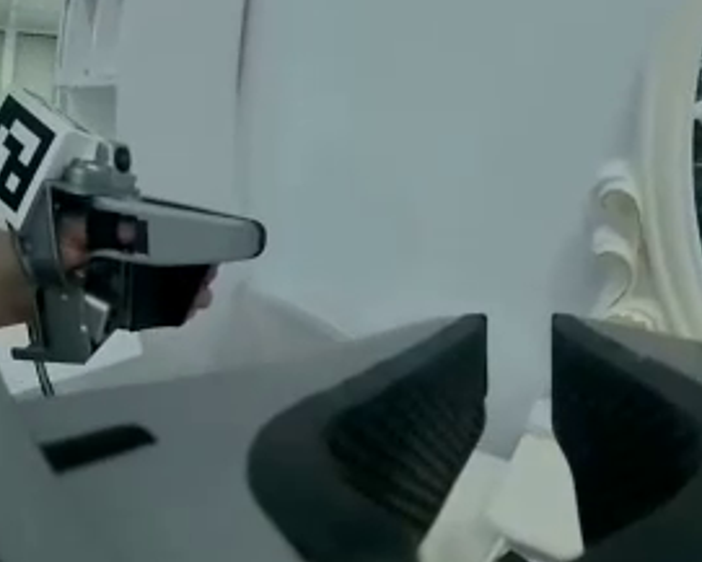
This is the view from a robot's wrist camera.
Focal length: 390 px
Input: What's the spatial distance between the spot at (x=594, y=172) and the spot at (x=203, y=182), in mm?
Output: The distance is about 743 millimetres.
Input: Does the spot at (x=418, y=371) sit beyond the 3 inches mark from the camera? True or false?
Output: True
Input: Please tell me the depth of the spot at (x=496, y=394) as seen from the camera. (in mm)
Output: Somewhere near 572 millimetres.
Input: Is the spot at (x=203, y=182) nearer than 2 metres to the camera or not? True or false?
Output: True
